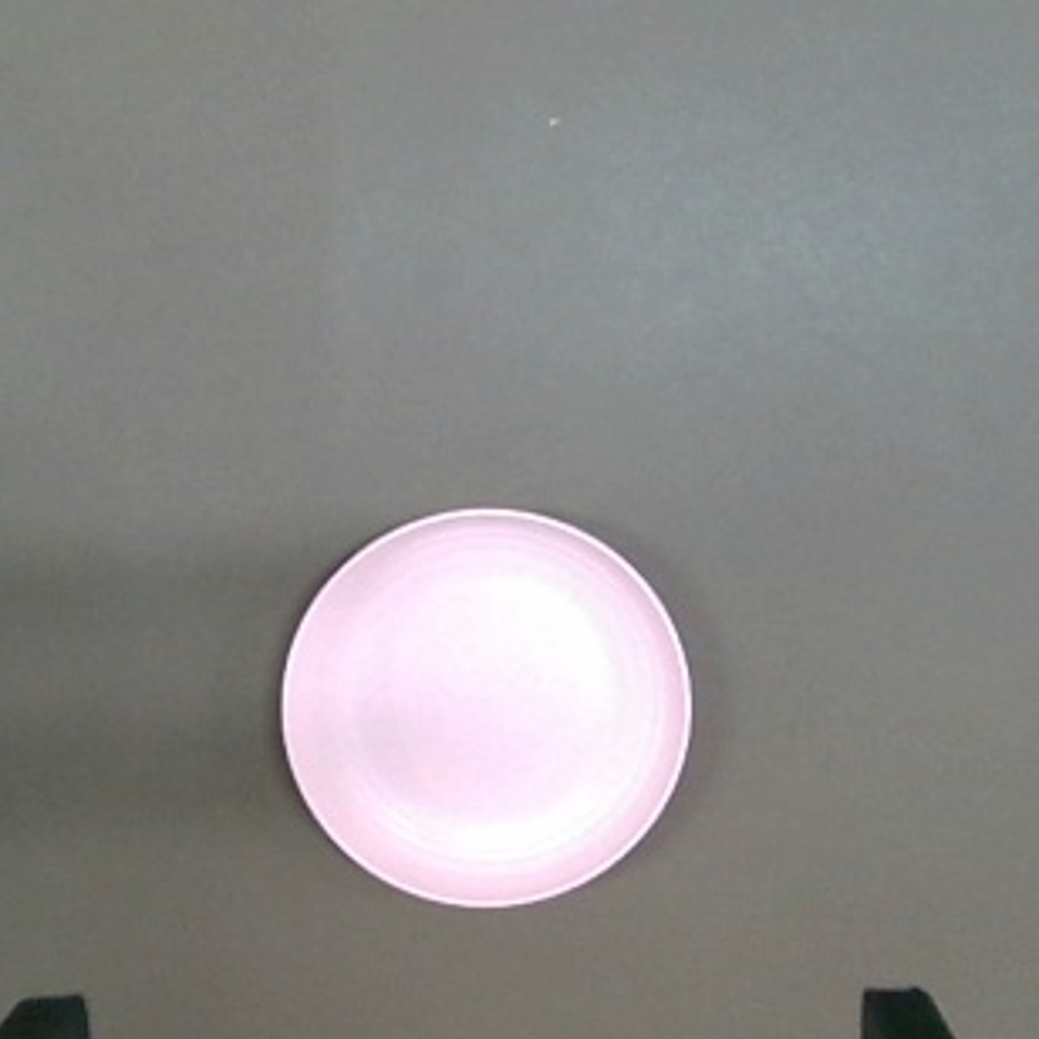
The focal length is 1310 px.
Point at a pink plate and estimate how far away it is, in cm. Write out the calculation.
Position in the image: (484, 713)
Endpoints: (285, 708), (689, 708)
Size in pixels = 689 − 285 = 404 px
True size ≈ 19.6 cm
Depth = focal length × true size ÷ size in pixels = 1310 × 19.6 ÷ 404 = 63.6 cm
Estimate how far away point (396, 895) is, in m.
0.66
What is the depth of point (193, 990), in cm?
66.6
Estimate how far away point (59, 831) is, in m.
0.65
